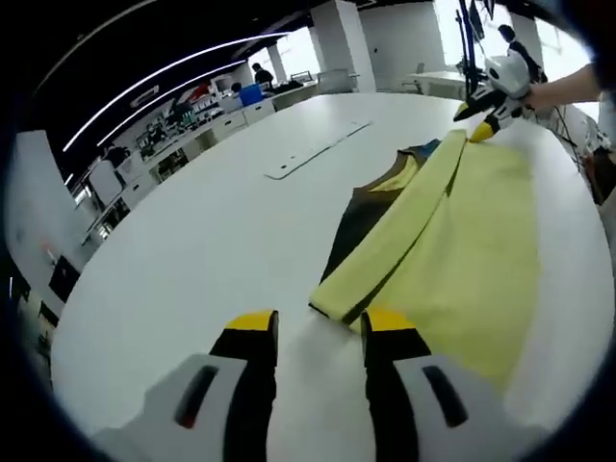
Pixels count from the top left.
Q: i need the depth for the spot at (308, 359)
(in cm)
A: Approximately 12.2 cm
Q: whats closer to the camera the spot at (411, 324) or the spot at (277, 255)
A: The spot at (411, 324)
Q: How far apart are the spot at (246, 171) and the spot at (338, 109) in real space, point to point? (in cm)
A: Approximately 42.0 cm
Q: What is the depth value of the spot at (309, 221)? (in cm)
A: Approximately 22.7 cm
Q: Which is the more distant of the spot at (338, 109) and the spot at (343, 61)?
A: The spot at (343, 61)
